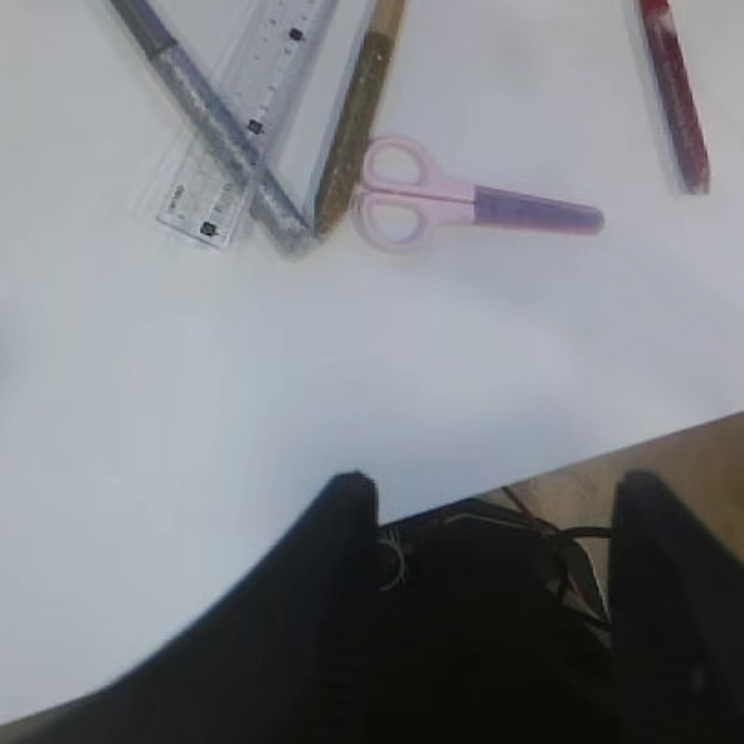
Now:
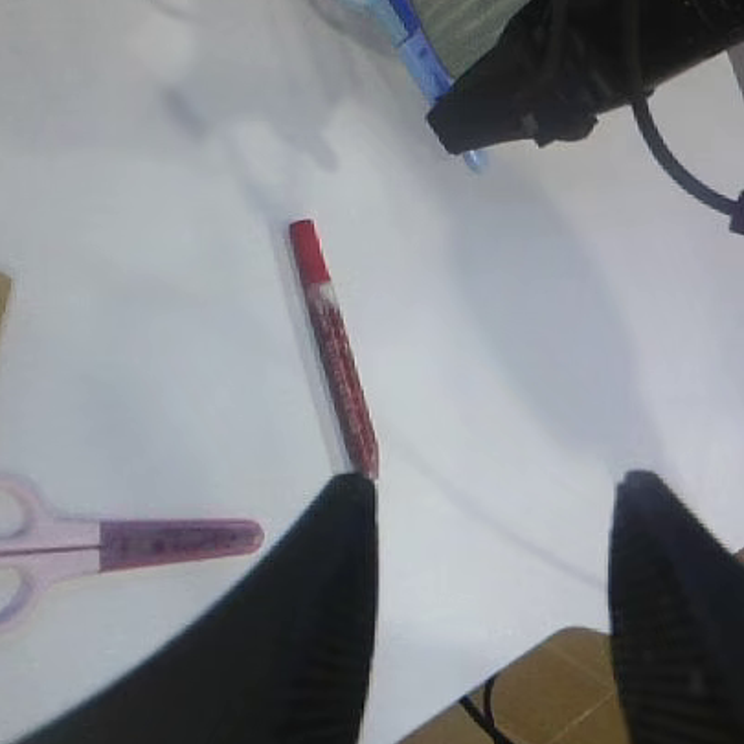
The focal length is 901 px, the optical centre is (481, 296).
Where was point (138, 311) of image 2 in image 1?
[503, 22]
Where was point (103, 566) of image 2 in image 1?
[477, 218]
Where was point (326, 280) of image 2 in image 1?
[664, 7]
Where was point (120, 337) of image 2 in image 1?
[489, 41]
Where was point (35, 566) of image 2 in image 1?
[429, 209]
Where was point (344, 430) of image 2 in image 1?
[677, 144]
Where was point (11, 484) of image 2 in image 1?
[411, 145]
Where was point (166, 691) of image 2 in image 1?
on the gripper
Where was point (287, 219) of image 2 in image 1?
out of view
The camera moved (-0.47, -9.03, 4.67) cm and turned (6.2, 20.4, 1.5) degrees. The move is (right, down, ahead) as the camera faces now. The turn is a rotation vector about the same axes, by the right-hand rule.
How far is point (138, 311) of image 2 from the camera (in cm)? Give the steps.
Match in image 1: (503, 22)
Lens distortion: small
With the camera's turn undone = (503, 22) rotated by (-6.2, -20.4, -1.5) degrees = (168, 118)
Disparity in y = 118 - 311 = -193 px
Pixels from centre = 118 - 296 = -178 px
Depth = (focal length × move down - pixels from centre × move ahead) / disparity = (901 × (-9.03) - (-178) × 4.67) / (-193) = (-8136.03 - (-831.26)) / (-193) = -7304.77 / (-193) = 37.8 cm
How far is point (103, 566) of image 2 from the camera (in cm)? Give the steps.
Match in image 1: (477, 218)
Lens distortion: small
With the camera's turn undone = (477, 218) rotated by (-6.2, -20.4, -1.5) degrees = (141, 319)
Disparity in y = 319 - 566 = -247 px
Pixels from centre = 319 - 296 = 23 px
Depth = (focal length × move down - pixels from centre × move ahead) / disparity = (901 × (-9.03) - 23 × 4.67) / (-247) = (-8136.03 - 107.41) / (-247) = -8243.44 / (-247) = 33.4 cm
